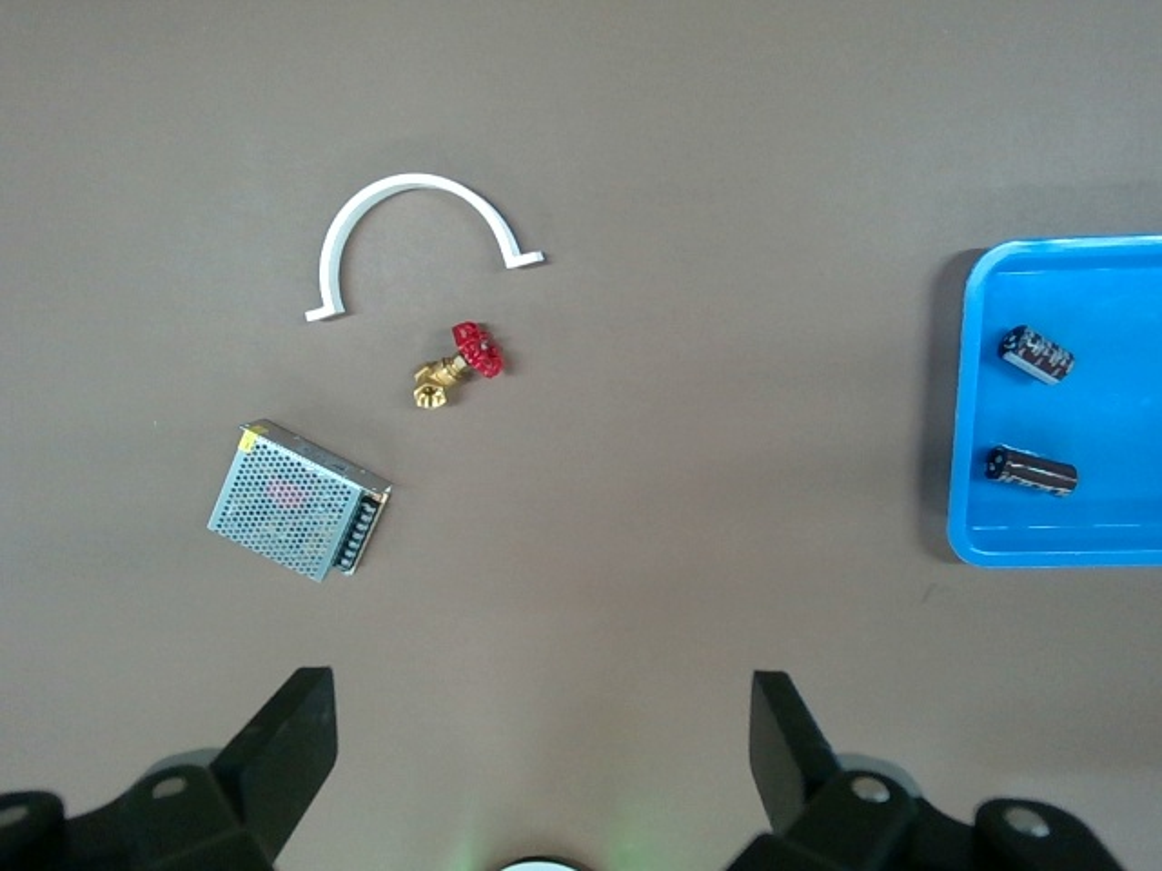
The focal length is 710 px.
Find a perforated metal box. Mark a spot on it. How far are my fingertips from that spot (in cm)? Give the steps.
Where the fingertips would meet: at (542, 709), depth ≈ 16.4 cm
Perforated metal box: at (296, 503), depth ≈ 60.0 cm
Forward = object depth - fingertip depth = 60.0 - 16.4 = 43.6 cm
Right of the fingertips ≈ -23.7 cm
Down from the fingertips ≈ -1.1 cm
Distance = √(forward² + right² + down²) = √(43.6² + (-23.7)² + (-1.1)²) = 49.6 cm
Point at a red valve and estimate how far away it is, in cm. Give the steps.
Pixel: (478, 349)
Edges: (459, 323), (496, 372)
Size in the image = √((496 - 459)² + (372 - 323)²) = 61 px
True size ≈ 4.9 cm
Distance from the camera = focal length · true size / size in the image = 710 · 4.9 / 61 = 57.0 cm
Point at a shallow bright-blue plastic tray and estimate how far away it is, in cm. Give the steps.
Pixel: (1086, 294)
Edges: (1054, 240), (1054, 565)
Size in the image = 565 - 240 = 325 px
True size ≈ 26.3 cm
Distance from the camera = focal length · true size / size in the image = 710 · 26.3 / 325 = 57.5 cm
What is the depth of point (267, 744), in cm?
12.0
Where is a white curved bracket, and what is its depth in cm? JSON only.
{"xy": [373, 195], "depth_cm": 55.6}
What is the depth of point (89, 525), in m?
0.650
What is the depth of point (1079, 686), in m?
0.635
